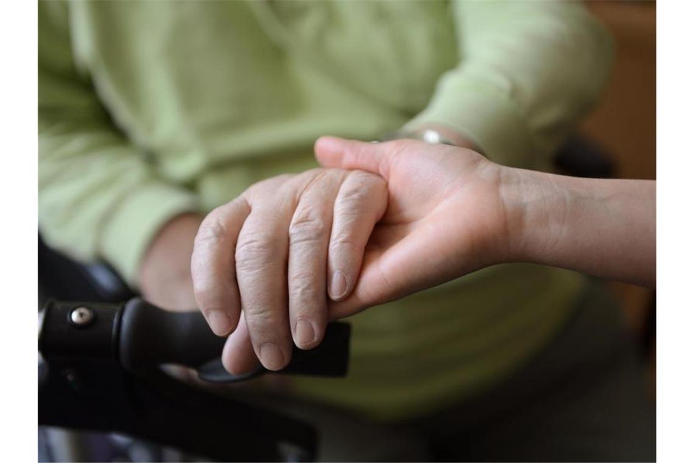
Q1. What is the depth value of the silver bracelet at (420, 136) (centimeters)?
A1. 71.6 centimetres

